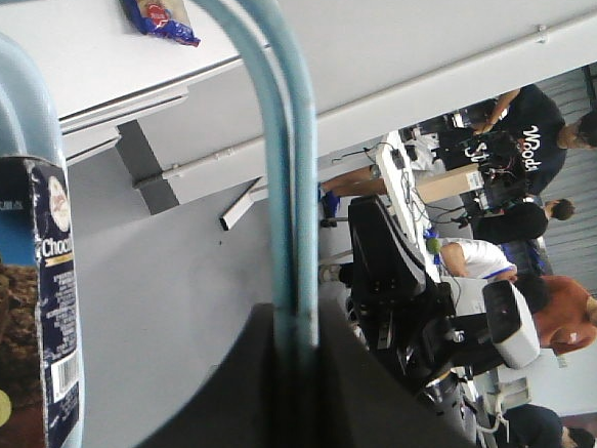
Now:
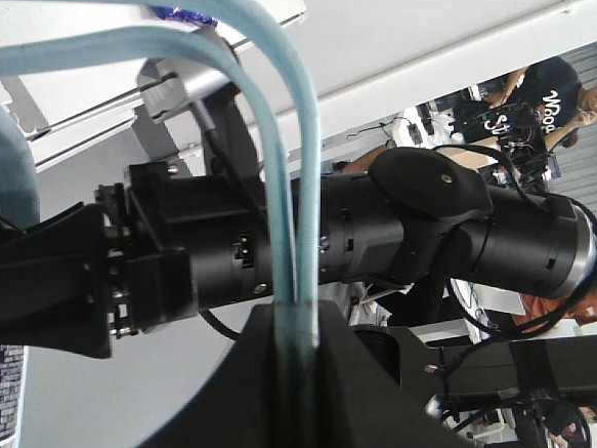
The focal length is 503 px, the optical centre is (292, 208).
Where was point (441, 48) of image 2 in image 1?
[422, 75]
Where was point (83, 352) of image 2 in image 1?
moved
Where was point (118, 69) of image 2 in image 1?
[96, 81]
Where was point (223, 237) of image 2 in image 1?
moved
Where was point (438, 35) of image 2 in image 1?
[419, 62]
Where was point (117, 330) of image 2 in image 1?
moved
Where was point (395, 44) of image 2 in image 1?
[377, 70]
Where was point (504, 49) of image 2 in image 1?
[482, 76]
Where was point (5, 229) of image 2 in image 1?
out of view
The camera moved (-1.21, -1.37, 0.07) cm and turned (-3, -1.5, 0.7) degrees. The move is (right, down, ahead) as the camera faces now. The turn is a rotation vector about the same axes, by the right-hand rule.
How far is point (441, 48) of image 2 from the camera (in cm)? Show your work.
Same point in image 1: (422, 75)
Lens distortion: small
Without the rotation = (422, 75) rotated by (3, 1.5, -0.7) degrees = (436, 44)
Shift in x = 436 - 441 = -5 px, too small to triangulate
Depth by eye: about 124.4 cm
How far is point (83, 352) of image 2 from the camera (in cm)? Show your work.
Same point in image 1: it moved, so can't triangulate
Depth by eye: about 19.3 cm
